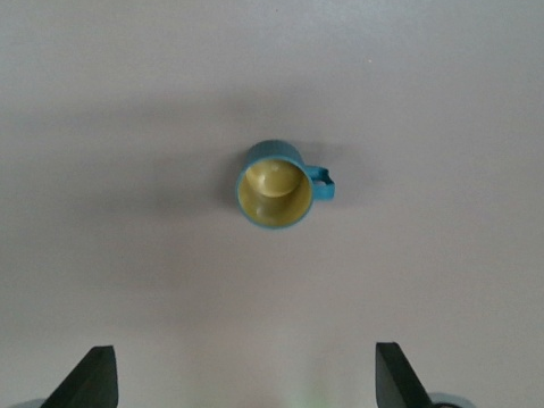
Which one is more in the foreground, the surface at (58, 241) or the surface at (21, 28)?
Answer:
surface at (21, 28)
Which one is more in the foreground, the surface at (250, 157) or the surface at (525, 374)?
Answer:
surface at (250, 157)
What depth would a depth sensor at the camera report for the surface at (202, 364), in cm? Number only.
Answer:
65.9
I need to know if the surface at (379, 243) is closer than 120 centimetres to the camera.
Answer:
Yes.
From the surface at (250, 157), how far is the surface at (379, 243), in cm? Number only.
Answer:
21.2
